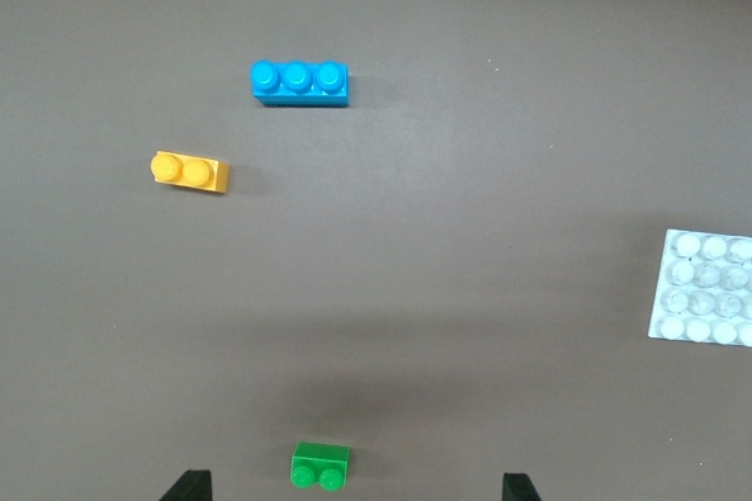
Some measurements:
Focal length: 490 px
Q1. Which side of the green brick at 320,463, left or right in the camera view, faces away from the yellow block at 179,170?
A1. right

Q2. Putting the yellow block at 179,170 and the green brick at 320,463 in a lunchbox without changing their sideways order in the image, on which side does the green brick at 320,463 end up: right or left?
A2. right

